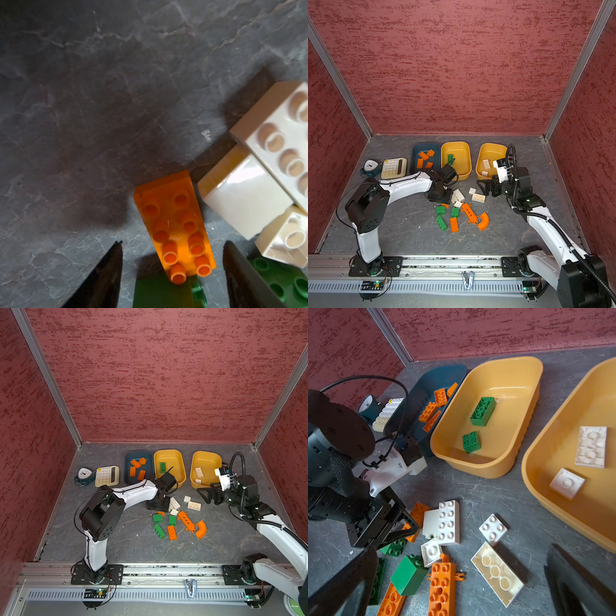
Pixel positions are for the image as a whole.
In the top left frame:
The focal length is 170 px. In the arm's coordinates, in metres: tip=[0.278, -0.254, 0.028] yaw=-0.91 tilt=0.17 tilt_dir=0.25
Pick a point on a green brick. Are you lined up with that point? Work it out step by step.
Green brick: pixel (162, 291)
Going straight down, the gripper lands at: (172, 244)
Gap right in the picture ~ -0.006 m
Gap up in the picture ~ -0.036 m
Picture right, in the arm's axes = (cos(yaw), sin(yaw)) = (cos(-0.91), sin(-0.91)) = (0.614, -0.790)
Picture up, in the arm's axes = (-sin(yaw), cos(yaw)) = (0.790, 0.614)
Move = gap right * picture right + gap up * picture up = -0.006 * (0.614, -0.790) + (-0.036) * (0.790, 0.614) = (-0.032, -0.017) m
Goal = tip + move = (0.278, -0.254) + (-0.032, -0.017) = (0.246, -0.271) m
Length of the move = sqrt((-0.032)**2 + (-0.017)**2) = 0.036 m
Lined up (within 0.02 m)? 0.036 >= 0.02, so no
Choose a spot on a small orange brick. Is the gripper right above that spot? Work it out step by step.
Small orange brick: pixel (175, 226)
Going straight down, the gripper lands at: (172, 244)
Gap right in the picture ~ 0.002 m
Gap up in the picture ~ 0.011 m
Picture right, in the arm's axes = (cos(yaw), sin(yaw)) = (cos(-0.91), sin(-0.91)) = (0.614, -0.790)
Picture up, in the arm's axes = (-sin(yaw), cos(yaw)) = (0.790, 0.614)
Move = gap right * picture right + gap up * picture up = 0.002 * (0.614, -0.790) + 0.011 * (0.790, 0.614) = (0.010, 0.005) m
Goal = tip + move = (0.278, -0.254) + (0.010, 0.005) = (0.288, -0.249) m
Length of the move = sqrt(0.010**2 + 0.005**2) = 0.011 m
Lined up (within 0.02 m)? 0.011 < 0.02, so yes
